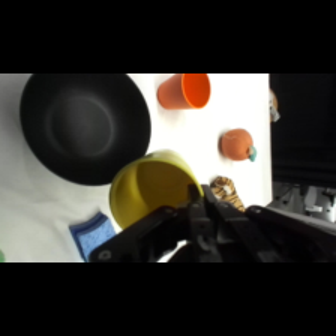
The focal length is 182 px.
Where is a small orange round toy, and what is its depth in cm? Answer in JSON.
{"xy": [237, 143], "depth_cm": 48.0}
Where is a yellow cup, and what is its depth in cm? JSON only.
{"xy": [152, 188], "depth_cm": 20.3}
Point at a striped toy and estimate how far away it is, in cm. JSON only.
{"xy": [225, 191], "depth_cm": 48.8}
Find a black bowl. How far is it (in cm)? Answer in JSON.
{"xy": [84, 126], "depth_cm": 29.5}
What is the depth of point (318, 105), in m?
1.007
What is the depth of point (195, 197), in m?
0.133
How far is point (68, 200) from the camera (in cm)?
29.1
